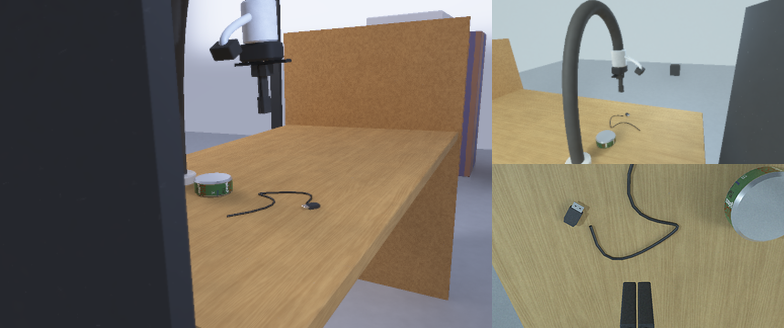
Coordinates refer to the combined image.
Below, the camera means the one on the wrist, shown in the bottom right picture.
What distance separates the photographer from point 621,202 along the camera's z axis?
29.6 cm

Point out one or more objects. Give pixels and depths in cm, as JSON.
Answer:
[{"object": "plug", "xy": [573, 214], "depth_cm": 29.7}, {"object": "can", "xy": [757, 205], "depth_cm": 25.8}]

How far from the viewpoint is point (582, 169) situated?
276 millimetres

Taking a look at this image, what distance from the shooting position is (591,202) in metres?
0.297

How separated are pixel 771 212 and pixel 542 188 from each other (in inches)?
10.75

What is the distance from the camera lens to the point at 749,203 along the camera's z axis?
0.257 m

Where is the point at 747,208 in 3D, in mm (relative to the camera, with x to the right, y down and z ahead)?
(123, -42, 261)

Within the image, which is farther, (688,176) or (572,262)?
(572,262)

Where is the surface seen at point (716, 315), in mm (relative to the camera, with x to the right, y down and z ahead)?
(133, 119, 396)

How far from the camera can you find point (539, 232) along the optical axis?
32.1 centimetres

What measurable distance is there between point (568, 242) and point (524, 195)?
81 mm

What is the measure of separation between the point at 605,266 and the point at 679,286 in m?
0.119

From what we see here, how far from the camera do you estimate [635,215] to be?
30.5 centimetres

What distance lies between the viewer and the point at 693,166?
273 mm

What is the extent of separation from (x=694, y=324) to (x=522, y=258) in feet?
0.996

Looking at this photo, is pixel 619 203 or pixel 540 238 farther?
pixel 540 238

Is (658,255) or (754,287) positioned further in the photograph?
(754,287)

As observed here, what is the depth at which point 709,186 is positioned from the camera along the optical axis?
28.4cm
